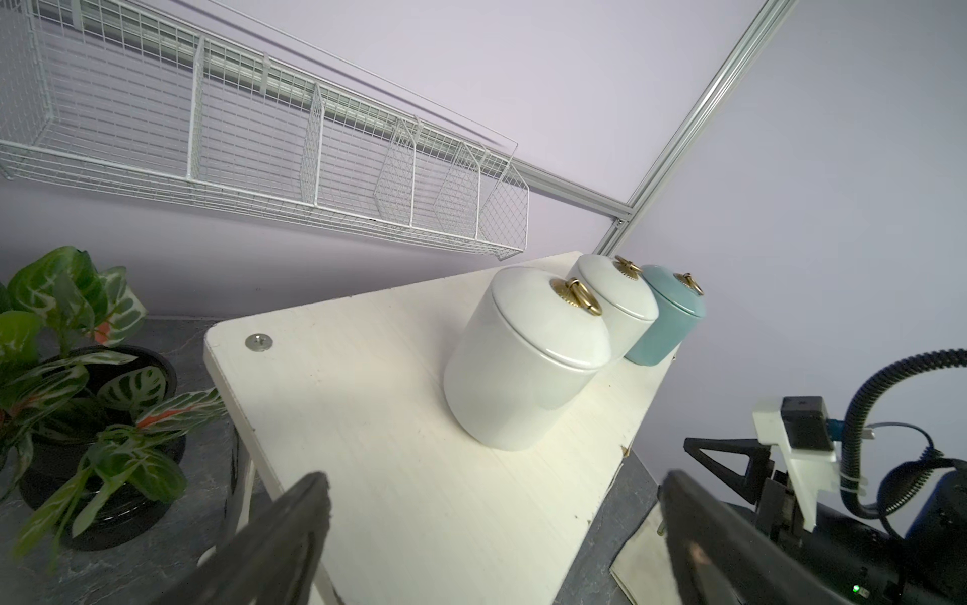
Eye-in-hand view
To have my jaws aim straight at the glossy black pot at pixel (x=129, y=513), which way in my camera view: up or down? Down.
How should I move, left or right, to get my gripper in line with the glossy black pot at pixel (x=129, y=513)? Left.
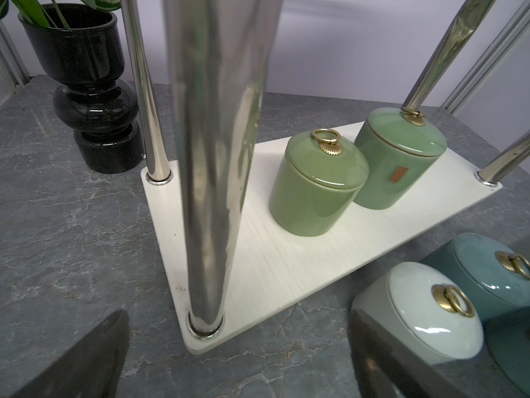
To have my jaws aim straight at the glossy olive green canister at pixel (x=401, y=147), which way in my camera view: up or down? Up.
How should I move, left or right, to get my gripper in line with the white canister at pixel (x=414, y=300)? Right.
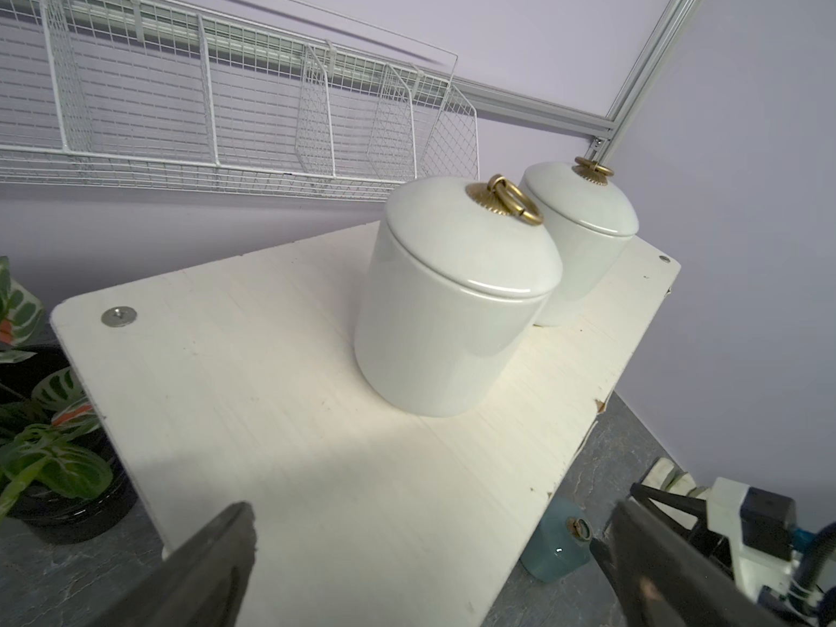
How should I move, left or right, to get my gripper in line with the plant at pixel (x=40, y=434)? Left.
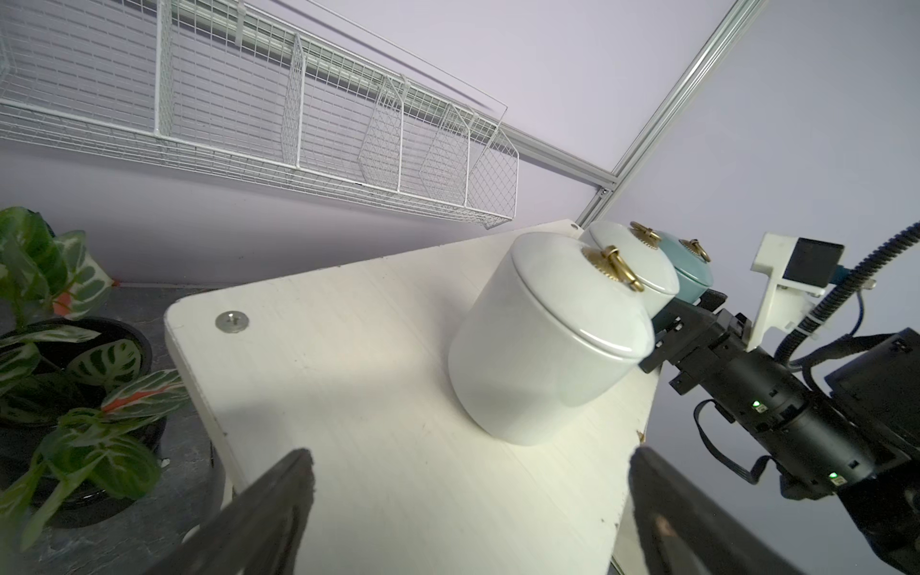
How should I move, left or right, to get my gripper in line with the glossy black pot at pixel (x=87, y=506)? Left.
